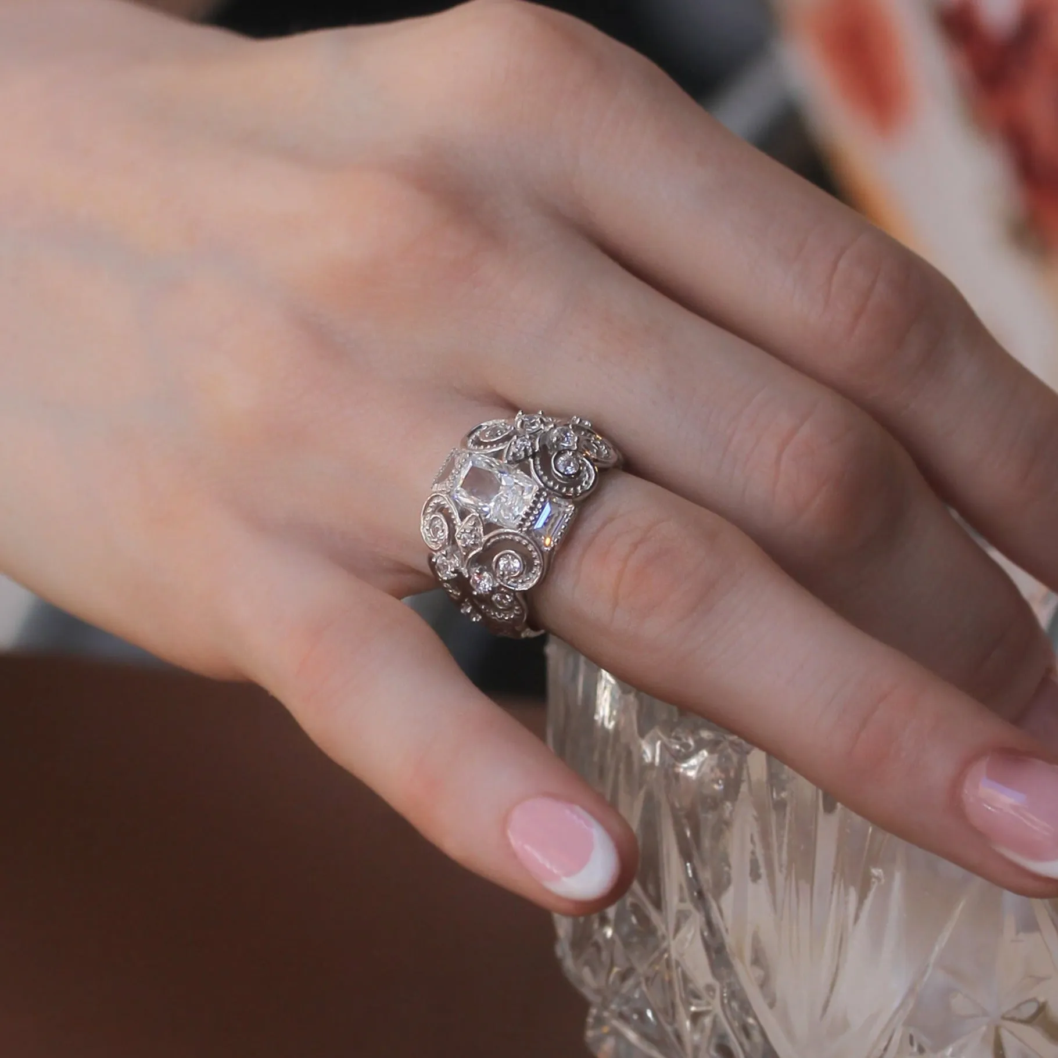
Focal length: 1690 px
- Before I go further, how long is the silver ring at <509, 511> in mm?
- It's 20 millimeters long.
